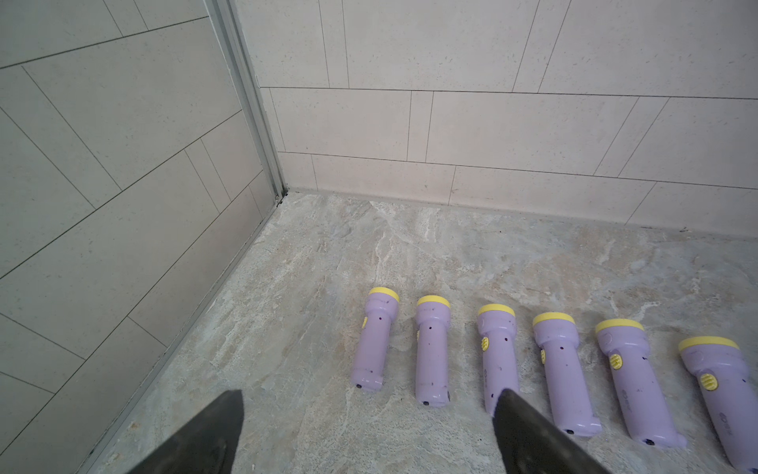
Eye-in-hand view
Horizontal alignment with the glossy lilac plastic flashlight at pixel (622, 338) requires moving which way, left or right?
right

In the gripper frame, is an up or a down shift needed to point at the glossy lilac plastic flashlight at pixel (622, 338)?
Down

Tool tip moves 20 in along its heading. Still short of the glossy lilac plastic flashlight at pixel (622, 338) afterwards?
Nope

